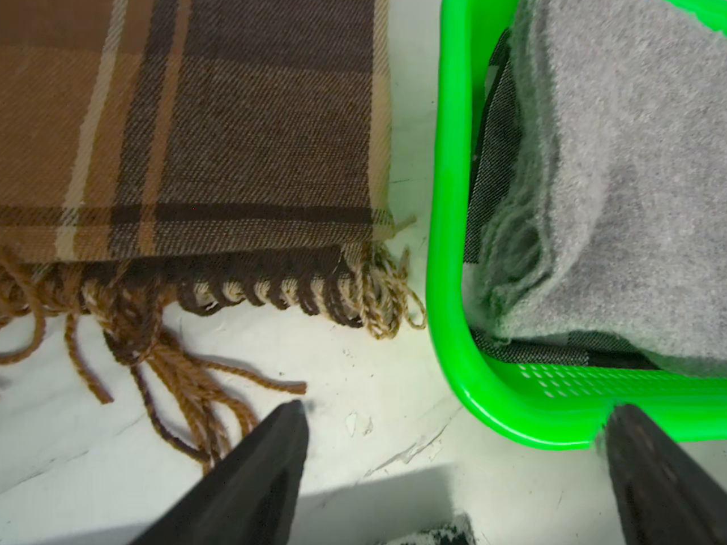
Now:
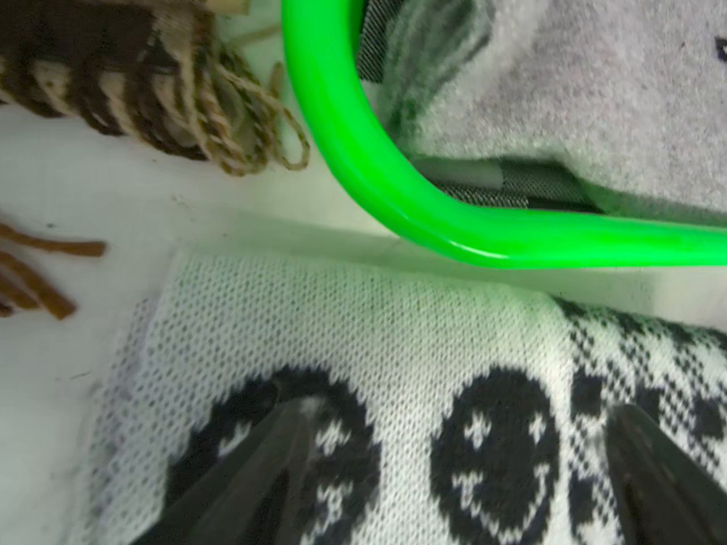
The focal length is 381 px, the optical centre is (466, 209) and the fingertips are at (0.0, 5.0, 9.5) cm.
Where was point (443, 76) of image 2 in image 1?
[520, 293]
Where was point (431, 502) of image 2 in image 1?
out of view
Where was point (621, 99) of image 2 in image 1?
[665, 284]
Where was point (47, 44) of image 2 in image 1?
[289, 270]
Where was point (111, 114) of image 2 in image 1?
[315, 305]
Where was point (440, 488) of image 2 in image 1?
out of view
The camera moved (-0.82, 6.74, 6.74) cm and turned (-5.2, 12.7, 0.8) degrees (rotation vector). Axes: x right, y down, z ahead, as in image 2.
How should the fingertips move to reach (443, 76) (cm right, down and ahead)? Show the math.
In image 1: (520, 293)
Lens distortion: small, but non-square pixels can throw off triangulation
Estimated depth: about 14.0 cm
Right of the camera: about -0.8 cm
Down from the camera: about -4.6 cm
Offset = (right, down, depth) - fingertips = (-0.8, -4.6, 14.0) - (0.0, 5.0, 9.5) = (-0.8, -9.6, 4.5) cm
Would the fingertips close on that exact spot? no
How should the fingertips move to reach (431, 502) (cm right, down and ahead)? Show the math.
In image 1: out of view, so can't triangulate
Estimated depth: about 14.7 cm
Right of the camera: about -1.4 cm
Down from the camera: about 10.6 cm
Offset = (right, down, depth) - fingertips = (-1.4, 10.6, 14.7) - (0.0, 5.0, 9.5) = (-1.4, 5.6, 5.2) cm
Would the fingertips close on that exact spot? no
